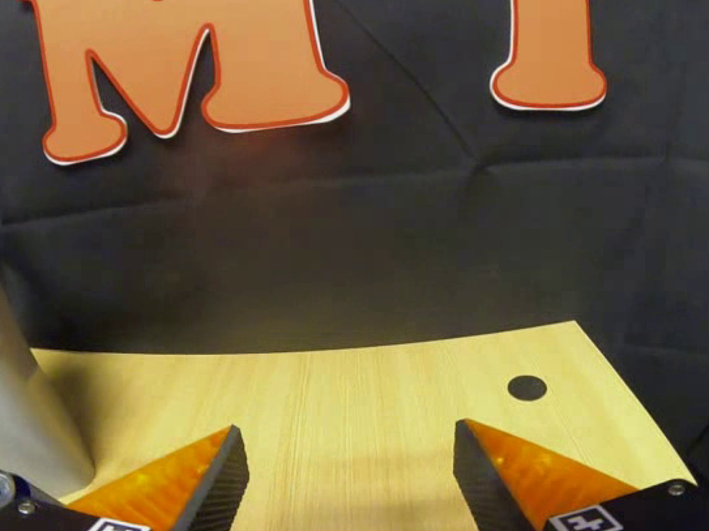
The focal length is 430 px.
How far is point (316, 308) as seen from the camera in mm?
544

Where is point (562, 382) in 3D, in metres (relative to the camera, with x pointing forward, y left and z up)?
(0.487, -0.276, -0.178)

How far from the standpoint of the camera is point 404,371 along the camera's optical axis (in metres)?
0.546

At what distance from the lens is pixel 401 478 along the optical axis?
1.244 feet

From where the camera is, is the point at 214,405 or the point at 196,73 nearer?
the point at 196,73

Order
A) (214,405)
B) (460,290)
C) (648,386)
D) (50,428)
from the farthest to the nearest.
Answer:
(648,386)
(460,290)
(214,405)
(50,428)

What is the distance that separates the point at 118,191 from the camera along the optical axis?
0.417 meters

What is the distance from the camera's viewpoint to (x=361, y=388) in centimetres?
51.8

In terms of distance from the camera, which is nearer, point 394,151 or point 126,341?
point 394,151

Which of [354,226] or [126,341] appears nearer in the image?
[354,226]

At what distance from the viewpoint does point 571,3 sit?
0.339m

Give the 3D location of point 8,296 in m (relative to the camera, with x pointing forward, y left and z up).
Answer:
(0.492, 0.545, -0.063)

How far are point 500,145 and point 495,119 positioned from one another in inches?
1.37

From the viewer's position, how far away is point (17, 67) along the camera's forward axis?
1.003 ft

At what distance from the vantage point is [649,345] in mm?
628

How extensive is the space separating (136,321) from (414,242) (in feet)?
1.333

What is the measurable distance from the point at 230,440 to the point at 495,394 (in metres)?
0.432

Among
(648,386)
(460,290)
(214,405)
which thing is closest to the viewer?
(214,405)

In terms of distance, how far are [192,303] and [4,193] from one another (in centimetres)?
31.7

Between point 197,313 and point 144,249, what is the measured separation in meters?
0.126

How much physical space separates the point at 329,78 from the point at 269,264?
25.3 centimetres

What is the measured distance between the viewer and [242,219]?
458 millimetres

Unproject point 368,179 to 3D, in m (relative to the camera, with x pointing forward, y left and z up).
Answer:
(0.444, -0.016, 0.106)
